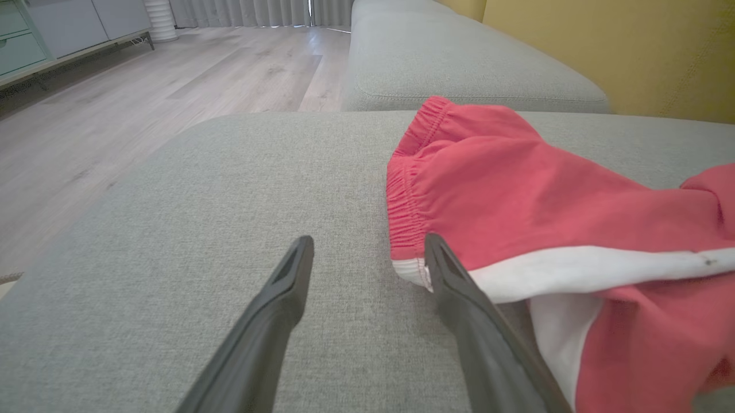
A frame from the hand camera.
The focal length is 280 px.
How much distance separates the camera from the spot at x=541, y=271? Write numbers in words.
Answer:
eleven centimetres
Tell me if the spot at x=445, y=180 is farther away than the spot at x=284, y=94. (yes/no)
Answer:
no
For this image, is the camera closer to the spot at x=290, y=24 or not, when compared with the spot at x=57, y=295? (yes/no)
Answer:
no
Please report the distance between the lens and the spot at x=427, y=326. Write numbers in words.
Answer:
fifteen centimetres
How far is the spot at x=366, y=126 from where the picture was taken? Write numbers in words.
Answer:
thirty-three centimetres
